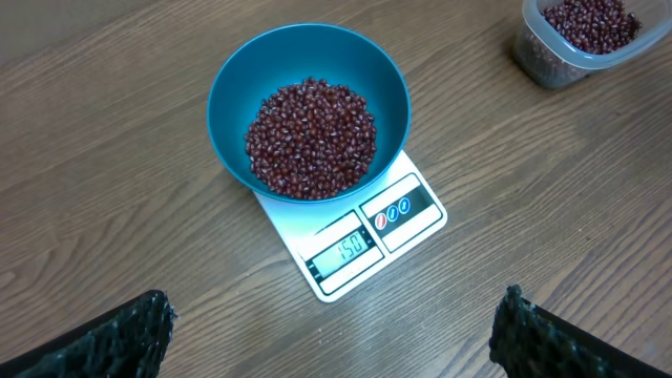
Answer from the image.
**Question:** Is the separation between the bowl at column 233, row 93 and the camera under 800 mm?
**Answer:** Yes.

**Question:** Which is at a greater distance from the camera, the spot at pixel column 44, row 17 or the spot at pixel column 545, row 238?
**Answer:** The farther one is the spot at pixel column 44, row 17.

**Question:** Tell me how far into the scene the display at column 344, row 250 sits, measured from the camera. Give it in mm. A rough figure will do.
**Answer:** Somewhere near 328 mm.

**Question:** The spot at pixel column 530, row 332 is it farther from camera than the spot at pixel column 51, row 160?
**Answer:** No.

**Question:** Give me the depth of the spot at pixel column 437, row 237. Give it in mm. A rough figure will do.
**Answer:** It's about 350 mm away.

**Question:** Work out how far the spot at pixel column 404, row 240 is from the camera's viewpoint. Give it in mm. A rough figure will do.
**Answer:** Roughly 335 mm from the viewpoint.

